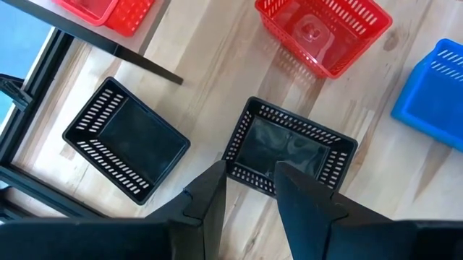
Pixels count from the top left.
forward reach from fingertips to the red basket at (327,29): 308 millimeters
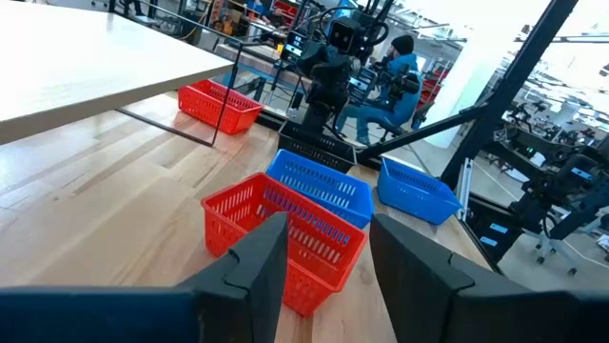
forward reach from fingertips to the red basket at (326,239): 220 millimeters
